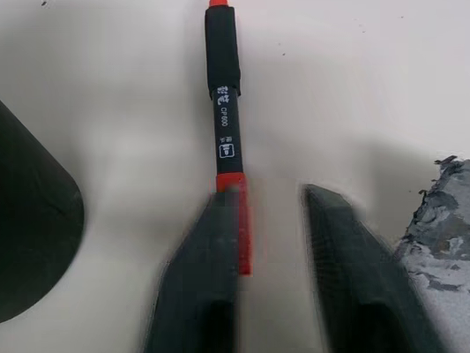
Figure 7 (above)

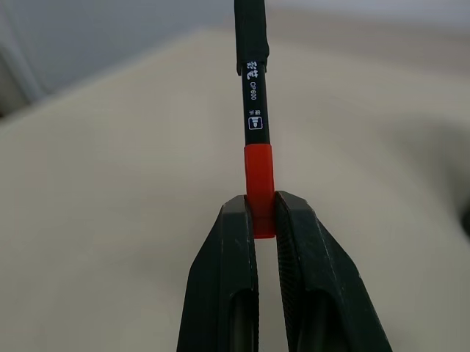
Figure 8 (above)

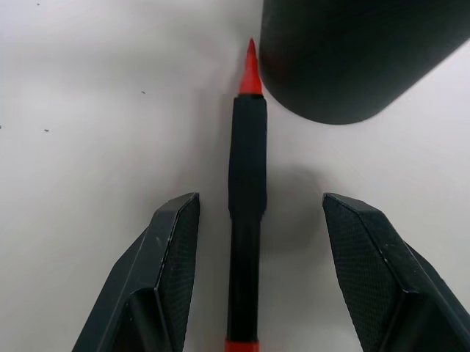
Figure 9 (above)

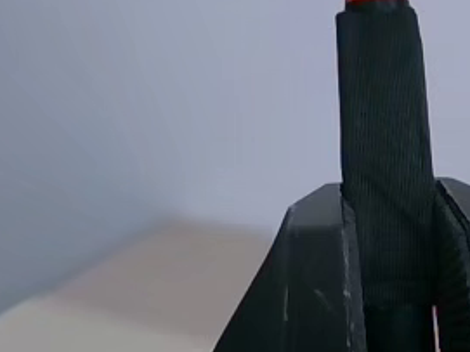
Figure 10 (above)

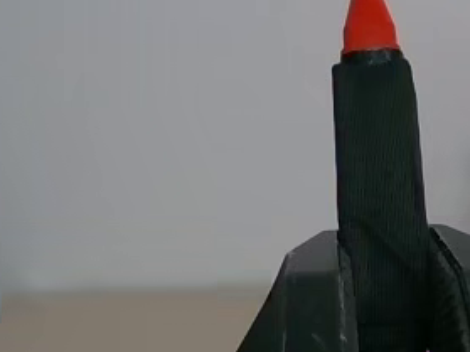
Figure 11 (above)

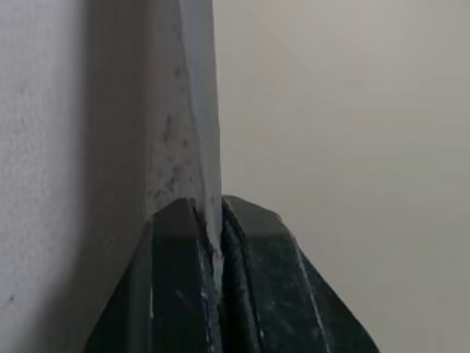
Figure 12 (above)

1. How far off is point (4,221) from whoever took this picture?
around 9.0 centimeters
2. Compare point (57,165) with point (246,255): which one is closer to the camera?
point (246,255)
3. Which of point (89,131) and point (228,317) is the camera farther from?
point (89,131)
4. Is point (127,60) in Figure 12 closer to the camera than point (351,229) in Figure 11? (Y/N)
N
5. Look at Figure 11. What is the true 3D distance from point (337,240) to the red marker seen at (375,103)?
around 2.1 centimeters
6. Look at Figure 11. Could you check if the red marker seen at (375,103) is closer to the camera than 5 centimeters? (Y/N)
N
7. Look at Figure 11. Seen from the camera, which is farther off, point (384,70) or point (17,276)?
point (17,276)
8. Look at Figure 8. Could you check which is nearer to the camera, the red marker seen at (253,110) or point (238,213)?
point (238,213)
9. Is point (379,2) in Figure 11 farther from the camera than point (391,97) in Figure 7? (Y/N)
N
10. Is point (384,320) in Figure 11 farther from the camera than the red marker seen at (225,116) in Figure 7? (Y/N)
N
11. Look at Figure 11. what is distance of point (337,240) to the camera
around 9.4 centimeters
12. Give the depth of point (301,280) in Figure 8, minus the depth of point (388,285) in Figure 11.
-2.4 centimeters
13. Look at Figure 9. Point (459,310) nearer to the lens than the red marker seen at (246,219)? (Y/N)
Y
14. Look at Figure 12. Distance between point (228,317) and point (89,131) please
around 4.8 centimeters
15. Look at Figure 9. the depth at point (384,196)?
around 10.6 centimeters
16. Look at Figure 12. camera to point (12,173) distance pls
around 9.5 centimeters
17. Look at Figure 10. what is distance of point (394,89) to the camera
around 9.4 centimeters
